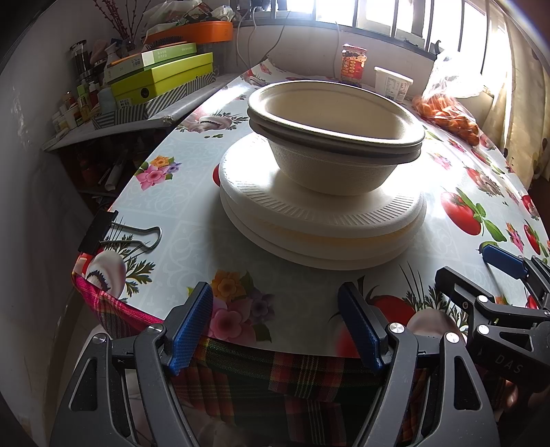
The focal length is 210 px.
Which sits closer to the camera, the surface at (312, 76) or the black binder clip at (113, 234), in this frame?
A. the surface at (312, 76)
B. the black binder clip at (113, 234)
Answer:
B.
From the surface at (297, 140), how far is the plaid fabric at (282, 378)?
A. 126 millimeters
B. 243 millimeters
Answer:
A.
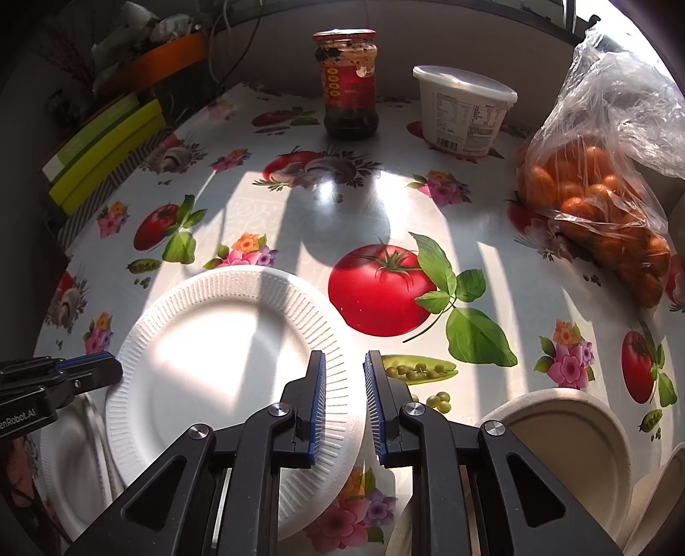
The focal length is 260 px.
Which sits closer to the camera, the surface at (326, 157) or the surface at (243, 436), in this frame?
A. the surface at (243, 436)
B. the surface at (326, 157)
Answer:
A.
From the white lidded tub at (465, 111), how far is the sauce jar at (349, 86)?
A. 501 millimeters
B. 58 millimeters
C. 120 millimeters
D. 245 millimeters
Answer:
C.
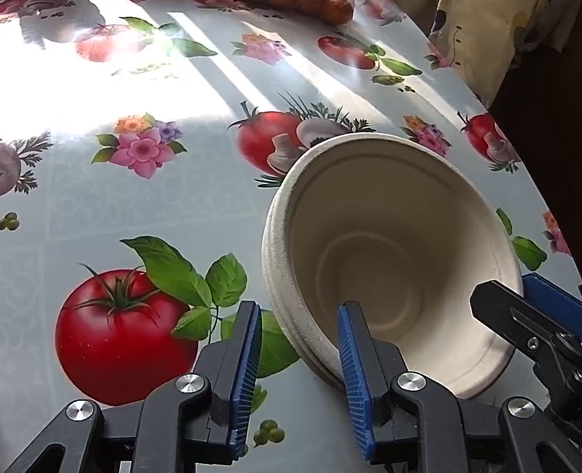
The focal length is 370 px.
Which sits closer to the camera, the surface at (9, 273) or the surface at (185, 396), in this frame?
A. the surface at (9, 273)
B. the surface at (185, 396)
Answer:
B.
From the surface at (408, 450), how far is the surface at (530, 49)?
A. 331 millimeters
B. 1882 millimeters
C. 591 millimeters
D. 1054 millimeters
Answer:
D.
